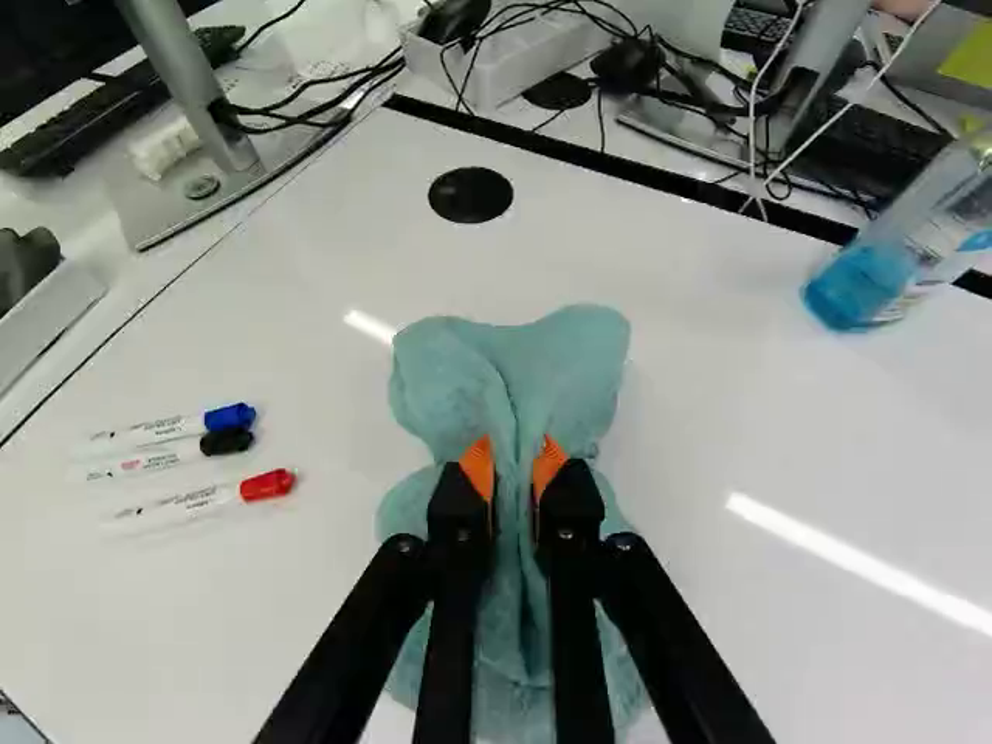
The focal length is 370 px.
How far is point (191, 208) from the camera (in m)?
0.441
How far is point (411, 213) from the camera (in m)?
0.379
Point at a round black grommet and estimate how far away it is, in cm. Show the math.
Pixel: (470, 196)
Endpoints: (428, 195), (513, 195)
Size in the image = 513 - 428 = 85 px
Physical size: about 9.0 cm
Distance = focal length * physical size / size in the image = 370 * 9.0 / 85 = 39.2 cm
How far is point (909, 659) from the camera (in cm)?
20.8
